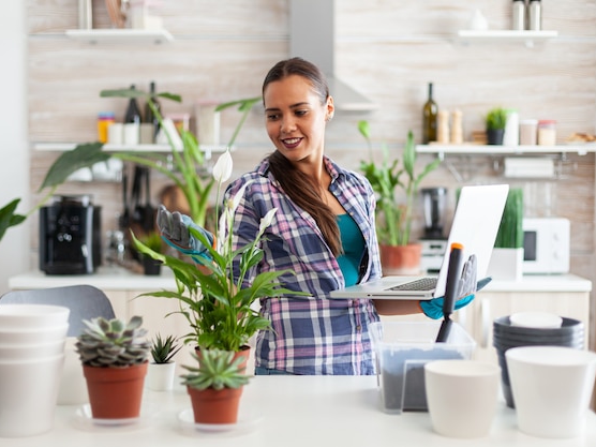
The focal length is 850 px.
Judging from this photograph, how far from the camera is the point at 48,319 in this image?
1421 millimetres

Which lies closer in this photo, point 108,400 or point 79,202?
point 108,400

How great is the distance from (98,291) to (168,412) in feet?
3.16

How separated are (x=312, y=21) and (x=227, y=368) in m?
2.87

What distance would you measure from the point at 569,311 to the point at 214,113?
1879mm

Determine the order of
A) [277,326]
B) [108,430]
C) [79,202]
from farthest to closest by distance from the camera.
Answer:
[79,202] > [277,326] > [108,430]

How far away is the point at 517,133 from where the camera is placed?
4.02 metres

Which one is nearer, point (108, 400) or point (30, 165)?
point (108, 400)

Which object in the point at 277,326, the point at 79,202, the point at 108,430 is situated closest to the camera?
the point at 108,430

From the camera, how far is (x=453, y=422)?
4.56 feet

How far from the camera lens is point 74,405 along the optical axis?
62.5 inches

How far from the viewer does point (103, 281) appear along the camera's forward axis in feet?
12.3

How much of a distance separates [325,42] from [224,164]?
2.57 meters

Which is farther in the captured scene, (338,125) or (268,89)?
(338,125)

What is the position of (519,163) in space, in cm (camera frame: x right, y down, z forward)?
(108, -29, 409)

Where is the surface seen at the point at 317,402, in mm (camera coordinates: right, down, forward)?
(38, 340, 1608)

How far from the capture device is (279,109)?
204 centimetres

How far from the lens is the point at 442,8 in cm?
412

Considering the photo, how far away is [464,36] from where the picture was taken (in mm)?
3930

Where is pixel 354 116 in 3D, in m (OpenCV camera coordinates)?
(0.28, -0.53, 4.19)

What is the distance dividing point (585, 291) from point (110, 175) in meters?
2.30

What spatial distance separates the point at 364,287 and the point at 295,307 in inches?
8.0

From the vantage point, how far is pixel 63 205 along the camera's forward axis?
3940 mm
